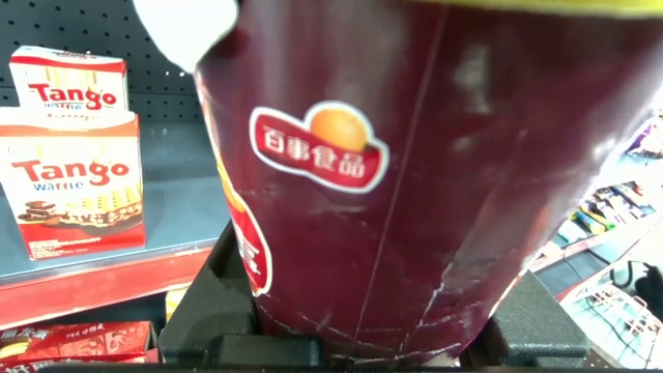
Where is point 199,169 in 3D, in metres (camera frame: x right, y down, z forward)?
(-0.204, -0.025, 0.548)

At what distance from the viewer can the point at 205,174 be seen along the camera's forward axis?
54.2 cm

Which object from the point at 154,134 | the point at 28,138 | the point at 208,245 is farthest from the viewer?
the point at 154,134

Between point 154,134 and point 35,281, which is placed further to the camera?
point 154,134

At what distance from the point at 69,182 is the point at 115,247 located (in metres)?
0.093

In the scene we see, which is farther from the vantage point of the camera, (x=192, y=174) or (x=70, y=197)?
(x=192, y=174)

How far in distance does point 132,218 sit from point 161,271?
0.074 m

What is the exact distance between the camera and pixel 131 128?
0.324 meters

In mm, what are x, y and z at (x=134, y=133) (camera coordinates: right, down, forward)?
(-186, -50, 328)

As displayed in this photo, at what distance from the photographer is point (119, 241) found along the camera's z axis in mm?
384

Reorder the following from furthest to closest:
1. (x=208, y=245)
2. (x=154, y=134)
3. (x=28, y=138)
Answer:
(x=154, y=134)
(x=208, y=245)
(x=28, y=138)

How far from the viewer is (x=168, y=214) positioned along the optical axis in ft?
1.478

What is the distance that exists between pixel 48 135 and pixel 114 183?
71 millimetres

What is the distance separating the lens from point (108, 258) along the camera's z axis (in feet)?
1.219

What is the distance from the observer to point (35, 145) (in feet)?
0.982

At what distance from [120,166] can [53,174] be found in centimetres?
5.5

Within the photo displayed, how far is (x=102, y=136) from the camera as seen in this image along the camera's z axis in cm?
31.8

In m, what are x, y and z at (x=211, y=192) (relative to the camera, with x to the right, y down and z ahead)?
(-0.172, 0.011, 0.511)

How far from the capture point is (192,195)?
495 millimetres

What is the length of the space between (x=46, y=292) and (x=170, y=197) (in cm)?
17.5

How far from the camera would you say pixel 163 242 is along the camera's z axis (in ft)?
1.348

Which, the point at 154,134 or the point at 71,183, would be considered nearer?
the point at 71,183
